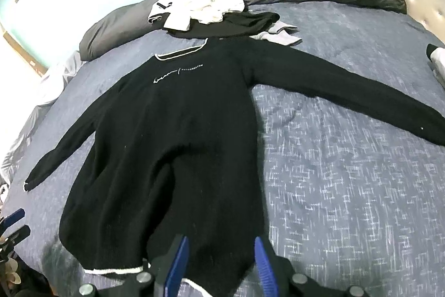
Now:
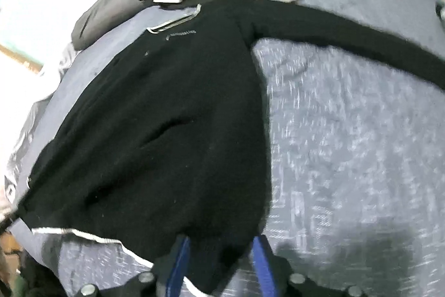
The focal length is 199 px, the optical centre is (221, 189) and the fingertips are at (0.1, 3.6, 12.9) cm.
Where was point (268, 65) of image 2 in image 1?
[261, 112]
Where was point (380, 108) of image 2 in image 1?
[353, 156]
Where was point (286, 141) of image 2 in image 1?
[269, 183]
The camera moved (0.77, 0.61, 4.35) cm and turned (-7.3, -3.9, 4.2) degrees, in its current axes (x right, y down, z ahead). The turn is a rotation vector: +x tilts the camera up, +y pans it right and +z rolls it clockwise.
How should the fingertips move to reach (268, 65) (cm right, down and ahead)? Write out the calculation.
In image 1: (261, 112)
Lens distortion: too large to triangulate
Estimated depth ≈ 22.9 cm
Right of the camera ≈ 6.4 cm
Down from the camera ≈ -17.1 cm
From the fingertips = (right, down, depth) − fingertips = (6.4, -17.1, 22.9) − (0.1, 3.6, 12.9) = (6.3, -20.7, 10.0) cm
Between the fingers? no
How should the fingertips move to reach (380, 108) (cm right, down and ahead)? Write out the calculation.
In image 1: (353, 156)
Lens distortion: too large to triangulate
Estimated depth ≈ 14.9 cm
Right of the camera ≈ 17.0 cm
Down from the camera ≈ -8.7 cm
From the fingertips = (right, down, depth) − fingertips = (17.0, -8.7, 14.9) − (0.1, 3.6, 12.9) = (16.9, -12.3, 2.0) cm
Between the fingers? no
